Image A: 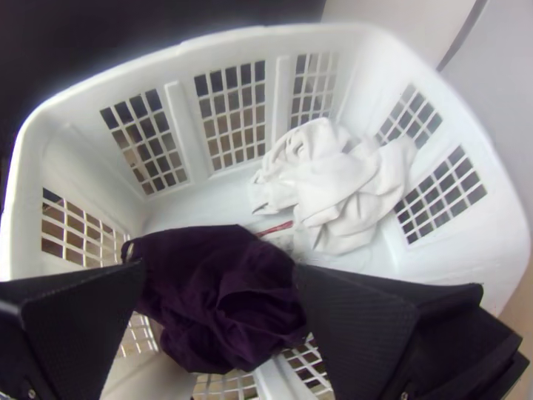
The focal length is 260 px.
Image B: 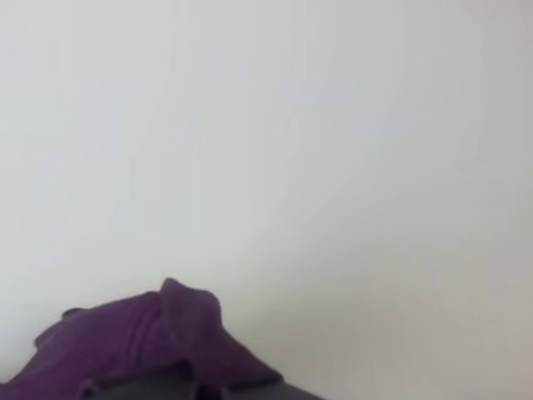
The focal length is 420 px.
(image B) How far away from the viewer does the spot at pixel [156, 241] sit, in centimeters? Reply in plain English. Looks like 66.1 cm.
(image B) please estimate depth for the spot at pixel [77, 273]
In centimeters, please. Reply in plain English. Roughly 64.6 cm from the viewpoint.
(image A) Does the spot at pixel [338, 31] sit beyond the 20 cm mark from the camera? Yes.
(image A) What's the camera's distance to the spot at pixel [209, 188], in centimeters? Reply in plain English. Roughly 45.9 cm.
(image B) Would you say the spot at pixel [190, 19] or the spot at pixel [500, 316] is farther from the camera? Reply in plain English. The spot at pixel [500, 316], by depth.
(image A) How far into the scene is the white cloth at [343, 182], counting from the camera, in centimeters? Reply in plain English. Approximately 35.5 cm.
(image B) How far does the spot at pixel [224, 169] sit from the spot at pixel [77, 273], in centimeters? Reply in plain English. About 30.3 cm apart.
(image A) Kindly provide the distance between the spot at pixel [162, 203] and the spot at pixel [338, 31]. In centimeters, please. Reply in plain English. About 41.9 cm apart.
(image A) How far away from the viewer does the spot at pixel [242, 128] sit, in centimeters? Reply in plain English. Roughly 40.1 cm from the viewpoint.
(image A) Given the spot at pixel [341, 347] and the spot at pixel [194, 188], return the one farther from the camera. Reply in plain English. Probably the spot at pixel [194, 188].
